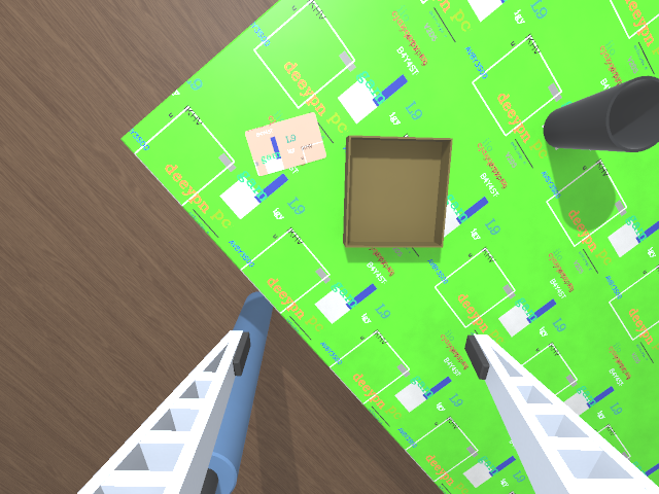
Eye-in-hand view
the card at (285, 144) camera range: 41.5 centimetres
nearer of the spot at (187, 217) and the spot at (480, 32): The spot at (480, 32)
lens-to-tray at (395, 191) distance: 43.5 centimetres
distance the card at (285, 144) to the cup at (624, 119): 37.7 centimetres
